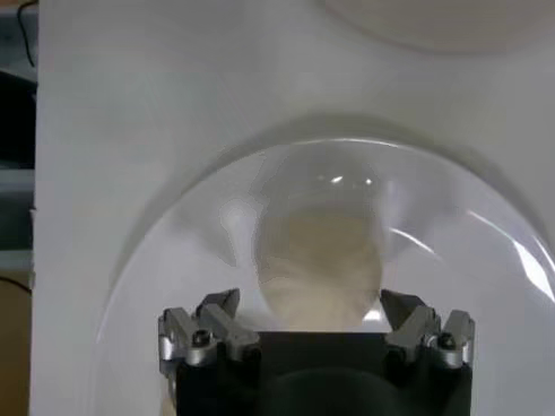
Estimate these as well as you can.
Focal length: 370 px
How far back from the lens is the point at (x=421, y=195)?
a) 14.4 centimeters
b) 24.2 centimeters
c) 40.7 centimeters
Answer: b)
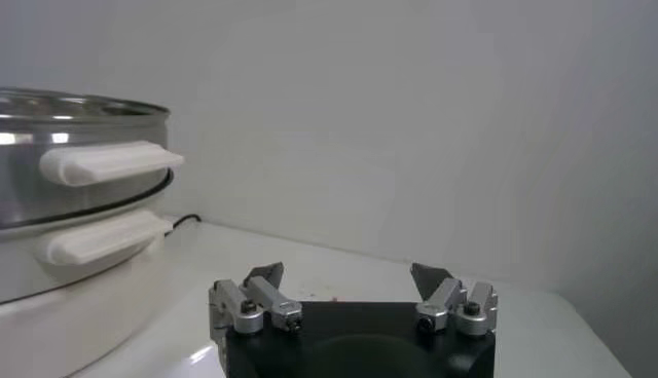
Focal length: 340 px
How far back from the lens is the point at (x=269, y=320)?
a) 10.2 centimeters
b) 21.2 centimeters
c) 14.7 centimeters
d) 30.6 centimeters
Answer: c)
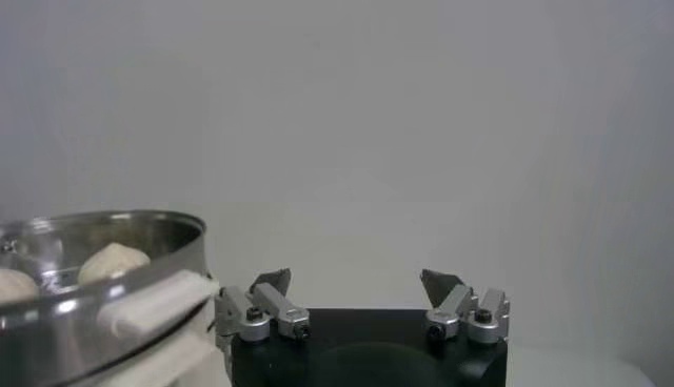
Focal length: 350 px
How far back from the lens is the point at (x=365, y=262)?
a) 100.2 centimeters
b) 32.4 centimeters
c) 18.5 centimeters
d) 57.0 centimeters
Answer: d)
